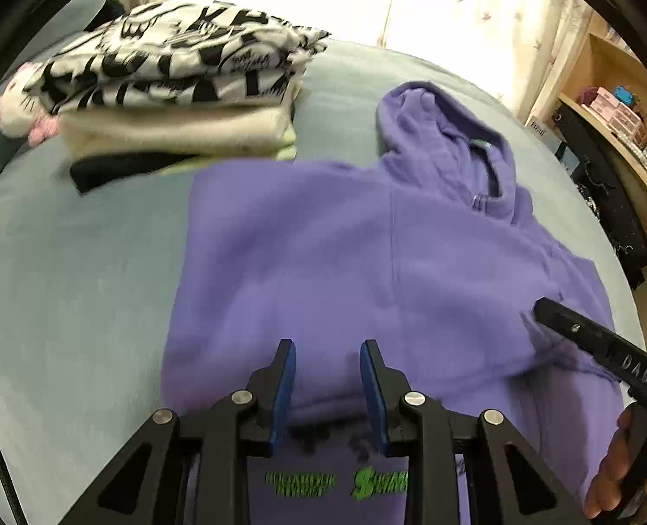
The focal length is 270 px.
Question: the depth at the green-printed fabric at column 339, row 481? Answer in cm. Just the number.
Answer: 9.8

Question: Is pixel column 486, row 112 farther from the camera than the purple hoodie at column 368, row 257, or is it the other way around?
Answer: pixel column 486, row 112

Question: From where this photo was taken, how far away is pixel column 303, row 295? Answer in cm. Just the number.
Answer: 15.3

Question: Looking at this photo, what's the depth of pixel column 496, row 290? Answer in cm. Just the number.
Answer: 17.3

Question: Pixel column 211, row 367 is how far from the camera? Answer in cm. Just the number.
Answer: 11.3

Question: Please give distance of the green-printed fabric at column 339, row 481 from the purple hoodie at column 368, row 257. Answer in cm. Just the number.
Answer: 13.4

